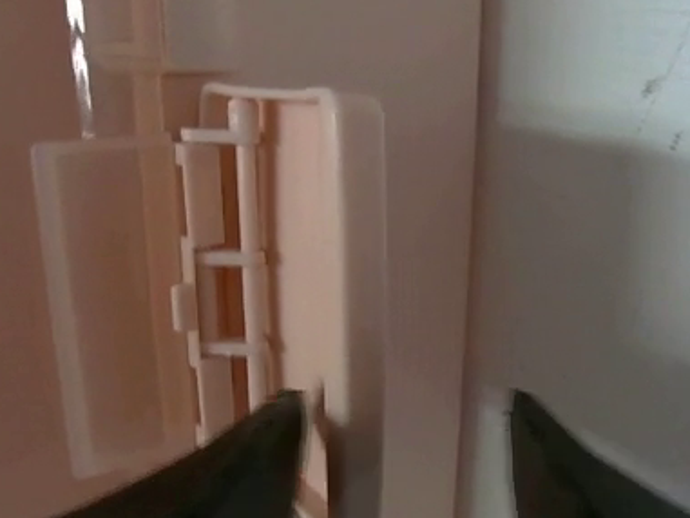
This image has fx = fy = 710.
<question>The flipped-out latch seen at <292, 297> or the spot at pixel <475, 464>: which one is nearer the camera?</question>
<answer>flipped-out latch seen at <292, 297></answer>
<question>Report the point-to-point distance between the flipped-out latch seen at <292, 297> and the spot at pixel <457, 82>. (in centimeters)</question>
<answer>9.8</answer>
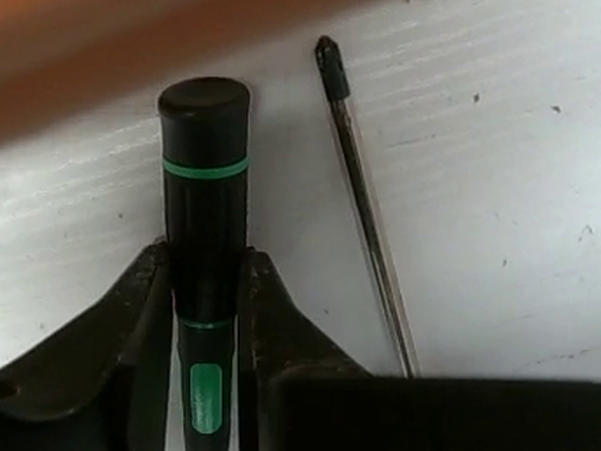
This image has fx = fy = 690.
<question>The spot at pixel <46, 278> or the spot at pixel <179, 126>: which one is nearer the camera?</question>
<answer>spot at pixel <179, 126></answer>
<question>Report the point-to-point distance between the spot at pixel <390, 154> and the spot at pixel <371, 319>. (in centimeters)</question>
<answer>4.0</answer>
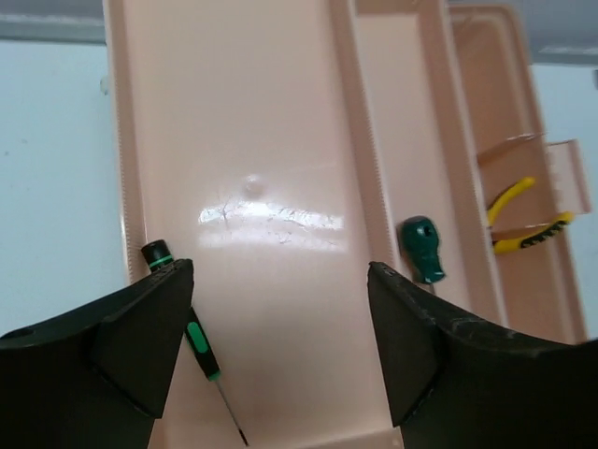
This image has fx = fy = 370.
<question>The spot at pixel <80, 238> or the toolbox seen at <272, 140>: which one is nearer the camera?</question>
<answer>toolbox seen at <272, 140></answer>
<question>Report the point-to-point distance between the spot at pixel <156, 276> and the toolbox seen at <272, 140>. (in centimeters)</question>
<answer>17.1</answer>
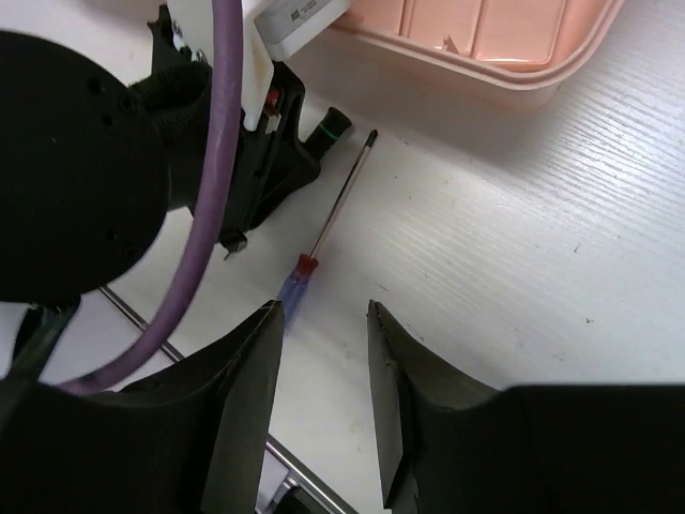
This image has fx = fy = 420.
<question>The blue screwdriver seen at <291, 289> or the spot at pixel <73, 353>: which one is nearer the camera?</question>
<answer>blue screwdriver seen at <291, 289></answer>
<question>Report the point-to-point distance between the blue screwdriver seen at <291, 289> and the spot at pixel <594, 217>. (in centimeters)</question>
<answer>19.7</answer>
